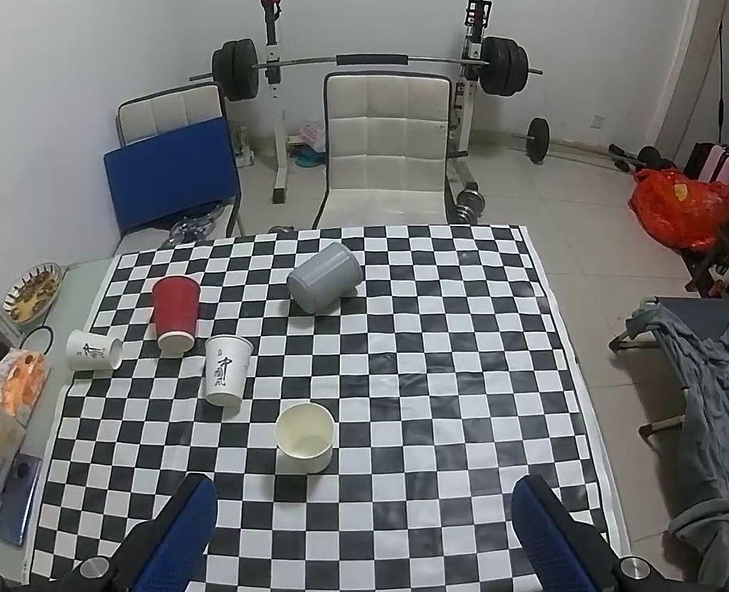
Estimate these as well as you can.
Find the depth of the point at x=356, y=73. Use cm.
It's roughly 122.2 centimetres from the lens.
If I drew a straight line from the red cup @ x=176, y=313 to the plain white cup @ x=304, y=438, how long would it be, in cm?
My estimate is 30.9 centimetres.
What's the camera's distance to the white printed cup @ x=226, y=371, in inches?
Approximately 22.4 inches.
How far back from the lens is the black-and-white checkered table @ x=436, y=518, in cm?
Approximately 48.5 centimetres.
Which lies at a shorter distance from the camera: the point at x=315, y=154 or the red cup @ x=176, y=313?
The red cup @ x=176, y=313, it seems.
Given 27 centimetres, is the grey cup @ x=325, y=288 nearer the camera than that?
No.
